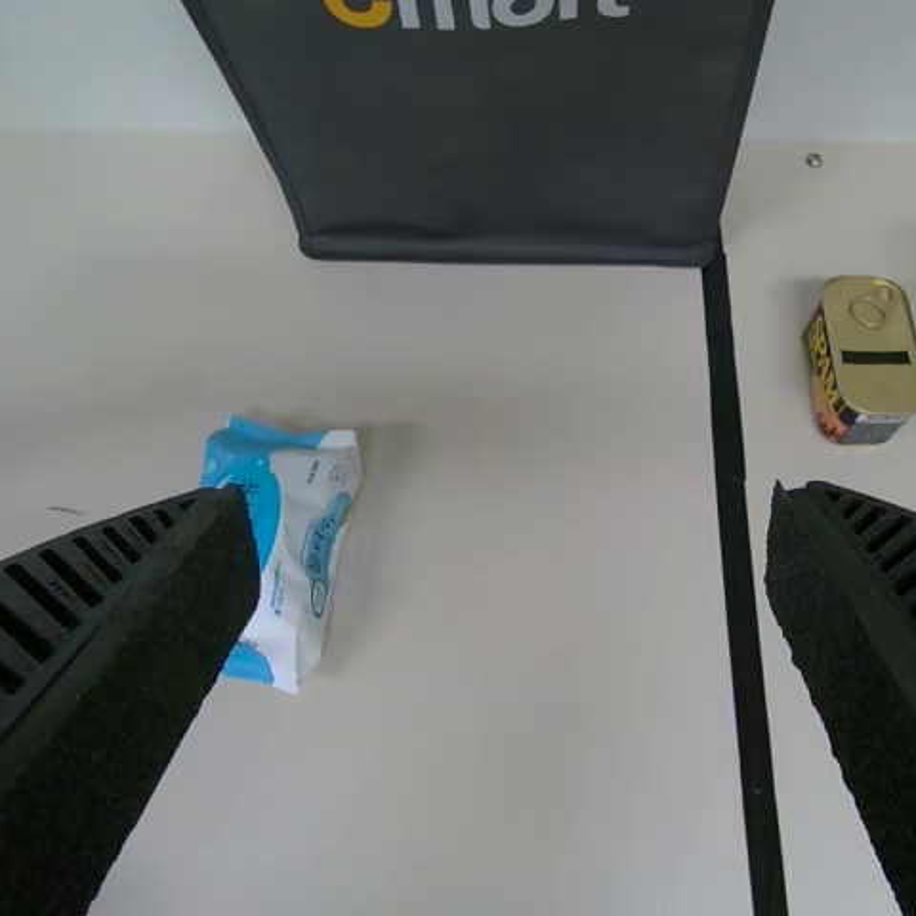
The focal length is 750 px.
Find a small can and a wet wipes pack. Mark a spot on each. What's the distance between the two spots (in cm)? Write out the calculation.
Small can: pixel (859, 338), depth ≈ 46.6 cm
Wet wipes pack: pixel (300, 478), depth ≈ 41.4 cm
Difference across the image ≈ 34.1 cm
Depth difference = 46.6 - 41.4 = 5.2 cm
Straight-line distance = sqrt(difference across the image^2 + depth difference^2) = sqrt(34.1^2 + 5.2^2) = 34.5 cm
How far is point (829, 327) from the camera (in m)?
0.47
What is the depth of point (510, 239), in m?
0.53
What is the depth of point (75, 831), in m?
0.07
